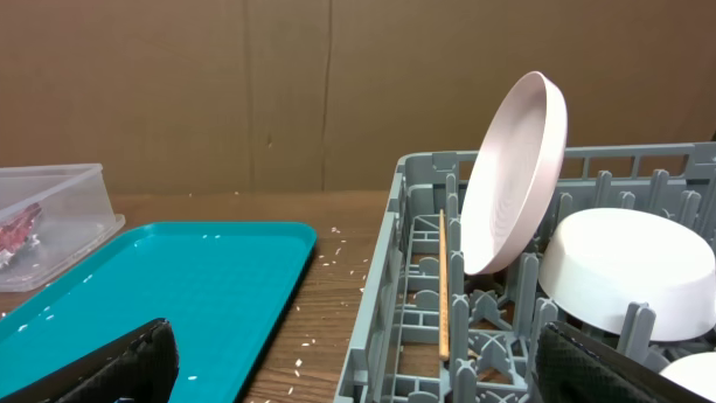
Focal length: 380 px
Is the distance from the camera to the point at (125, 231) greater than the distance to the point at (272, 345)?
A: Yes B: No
A
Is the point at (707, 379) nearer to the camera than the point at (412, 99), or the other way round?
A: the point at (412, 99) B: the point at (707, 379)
B
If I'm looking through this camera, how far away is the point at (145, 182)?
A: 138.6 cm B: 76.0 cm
B
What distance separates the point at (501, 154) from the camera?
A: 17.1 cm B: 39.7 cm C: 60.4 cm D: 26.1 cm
B
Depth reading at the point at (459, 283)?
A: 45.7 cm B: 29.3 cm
B
